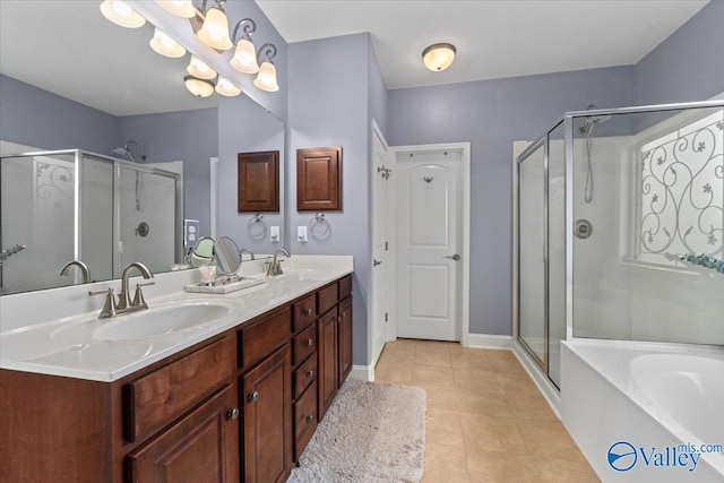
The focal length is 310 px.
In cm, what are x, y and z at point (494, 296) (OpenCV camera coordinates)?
(129, 54, 300)

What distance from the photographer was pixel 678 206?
6.96 ft

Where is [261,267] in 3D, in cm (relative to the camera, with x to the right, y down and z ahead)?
(-68, 18, 211)

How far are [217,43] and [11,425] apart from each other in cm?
160

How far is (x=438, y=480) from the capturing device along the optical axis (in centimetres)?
141

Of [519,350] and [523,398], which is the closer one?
[523,398]

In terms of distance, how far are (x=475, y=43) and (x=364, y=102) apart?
1055mm

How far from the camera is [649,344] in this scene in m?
1.81

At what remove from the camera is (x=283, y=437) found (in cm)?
128

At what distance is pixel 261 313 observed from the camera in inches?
45.0

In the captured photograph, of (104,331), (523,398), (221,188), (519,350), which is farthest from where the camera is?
(519,350)

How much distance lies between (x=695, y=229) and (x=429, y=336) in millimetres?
2176

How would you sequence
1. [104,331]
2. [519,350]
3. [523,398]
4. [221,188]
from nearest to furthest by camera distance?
[104,331], [221,188], [523,398], [519,350]

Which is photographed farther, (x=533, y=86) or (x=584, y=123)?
(x=533, y=86)

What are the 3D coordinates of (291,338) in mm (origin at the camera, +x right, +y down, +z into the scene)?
(-313, 431, 1375)

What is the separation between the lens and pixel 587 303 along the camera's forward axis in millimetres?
2062

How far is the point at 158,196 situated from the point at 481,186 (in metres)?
2.65

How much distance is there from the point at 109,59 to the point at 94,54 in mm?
54

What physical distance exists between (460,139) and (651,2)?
4.86 ft

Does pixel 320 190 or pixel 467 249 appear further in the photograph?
pixel 467 249

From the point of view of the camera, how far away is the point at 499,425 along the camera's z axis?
1.81 m

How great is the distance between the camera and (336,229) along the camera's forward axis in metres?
2.33

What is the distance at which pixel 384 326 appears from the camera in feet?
9.91
